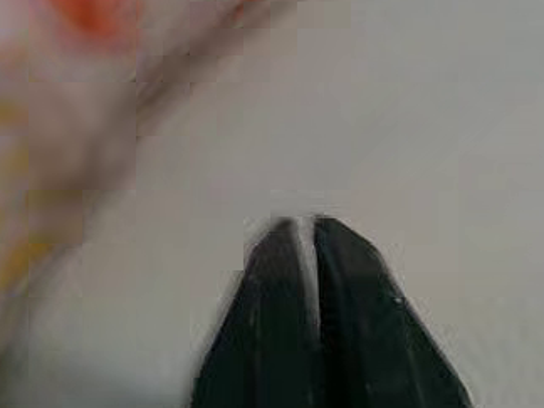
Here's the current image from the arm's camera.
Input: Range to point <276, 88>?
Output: 0.294 m.
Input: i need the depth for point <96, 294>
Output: 0.248 m.
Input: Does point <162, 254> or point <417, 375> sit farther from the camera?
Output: Point <162, 254>.
